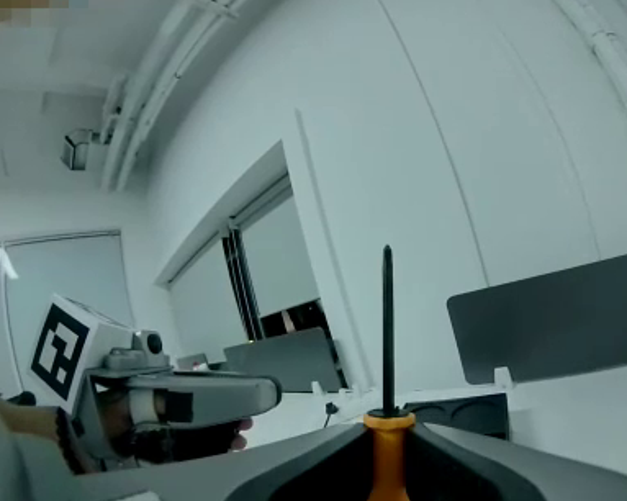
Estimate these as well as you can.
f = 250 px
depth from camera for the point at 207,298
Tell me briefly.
186.5 centimetres, roughly.
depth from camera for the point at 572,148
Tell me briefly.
38.8 centimetres, roughly.
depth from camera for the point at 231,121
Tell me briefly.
139.6 centimetres, roughly.
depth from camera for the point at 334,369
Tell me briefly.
76.7 centimetres, roughly.
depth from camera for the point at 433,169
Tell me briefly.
64.2 centimetres, roughly.
